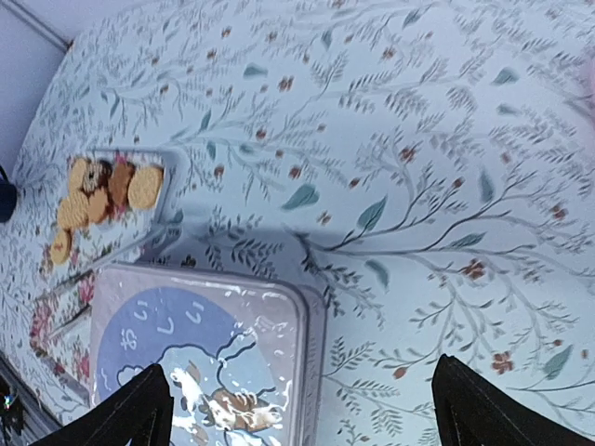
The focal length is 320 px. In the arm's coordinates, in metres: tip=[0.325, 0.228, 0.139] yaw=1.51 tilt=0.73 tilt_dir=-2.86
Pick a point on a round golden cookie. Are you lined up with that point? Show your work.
Round golden cookie: at (62, 242)
Where the gripper would land if lowered vertically: (357, 334)
Gap right in the image ≈ -0.365 m
Gap up in the image ≈ 0.090 m
Image right, in the arm's axes = (cos(yaw), sin(yaw)) = (cos(1.51), sin(1.51)) = (0.061, 0.998)
Image up, in the arm's axes = (-sin(yaw), cos(yaw)) = (-0.998, 0.061)
Move = gap right × image right + gap up × image up = -0.365 × (0.061, 0.998) + 0.090 × (-0.998, 0.061) = (-0.112, -0.359) m
New position = tip + move = (0.325, 0.228) + (-0.112, -0.359) = (0.213, -0.131) m
Length of the move = √((-0.112)² + (-0.359)²) = 0.376 m
Lined up (within 0.02 m)? 0.376 ≥ 0.02, so no
